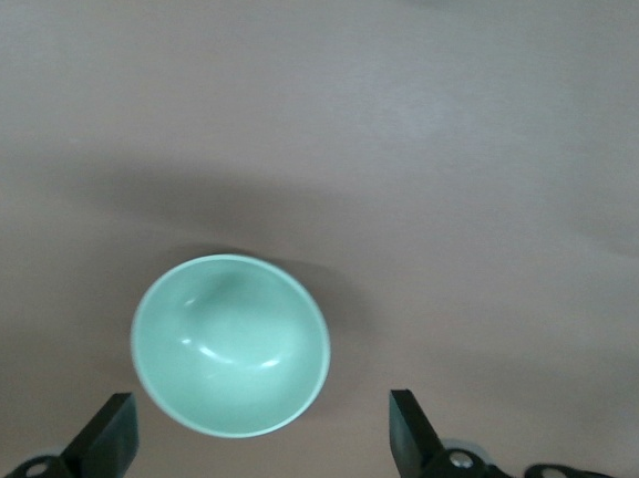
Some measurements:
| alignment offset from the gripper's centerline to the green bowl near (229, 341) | Left 3.8 centimetres / down 4.1 centimetres. |
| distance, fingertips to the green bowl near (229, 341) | 18.3 centimetres. |
